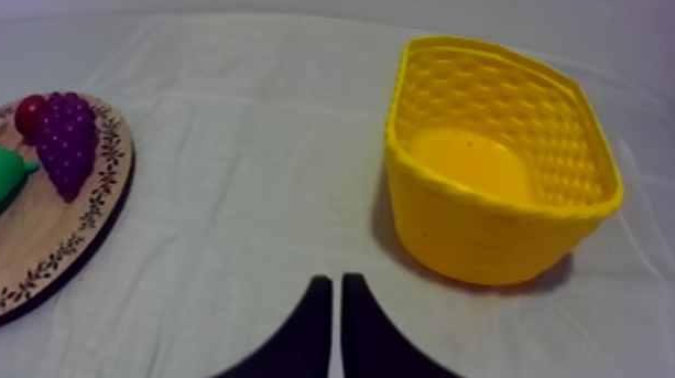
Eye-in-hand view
Input: Give me the range from the camera to the yellow basket at (468, 240). Reply in plain English.
Output: Around 267 millimetres.
Input: What's the straight distance from the spot at pixel (40, 297) over to the yellow basket at (468, 240)? Reply in plain English.
Output: It's about 313 millimetres.
Input: The spot at pixel (58, 342) is how far from the camera? Reply in plain English.
Output: 239 millimetres.
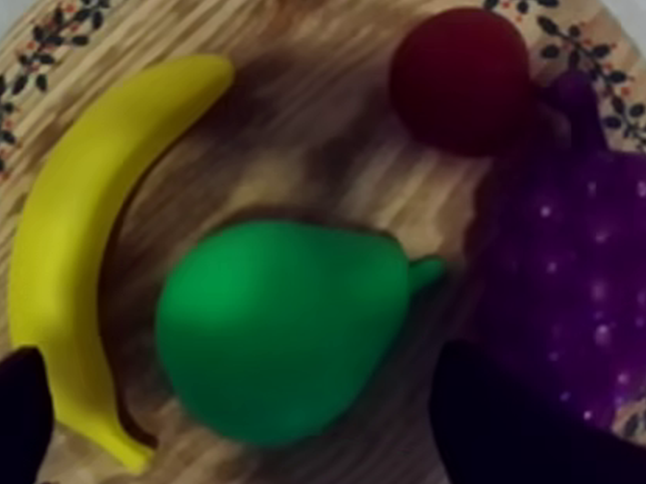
Input: Give me the range from the camera to the small red fruit at (459, 77). Reply in plain English.
Output: Around 169 millimetres.
Input: What's the straight distance from the spot at pixel (564, 41) over to the green pear at (270, 327)? Reply in plain English.
Output: It's about 145 millimetres.
Input: The banana at (92, 234) is how far from the camera? Reply in plain English.
Output: 185 millimetres.
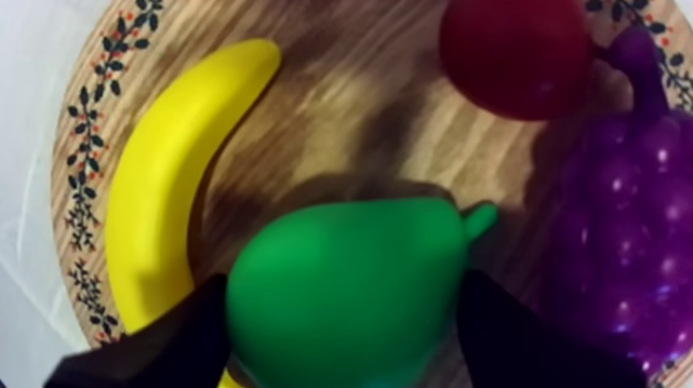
Input: Give me the range from the camera to the green pear at (344, 297). Reply in plain English.
Output: Around 102 millimetres.
Input: What's the straight distance from the grapes at (636, 227) over to the small red fruit at (518, 48)? Reply in plain English.
Output: It's about 56 millimetres.
Input: The spot at pixel (301, 43) is how far from the camera? Reply in plain English.
Output: 145 millimetres.
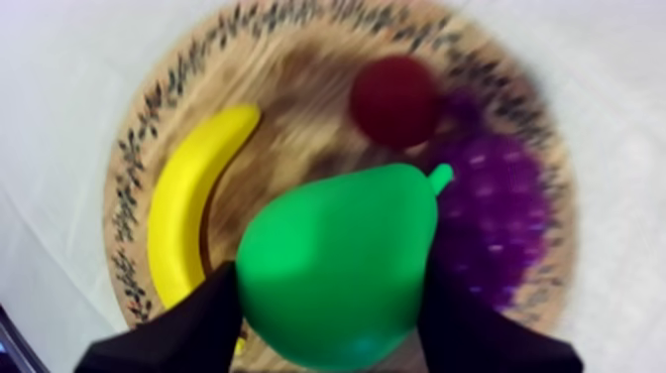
Input: Give me the range from the camera to the pear at (337, 259). Reply in plain English.
Output: Around 106 millimetres.
Input: What's the straight distance from the pear at (337, 259) over to the small red fruit at (395, 98)? Reply in plain English.
Output: It's about 95 millimetres.
Input: The small red fruit at (395, 98) is how far from the camera? Reply in plain English.
Output: 175 millimetres.
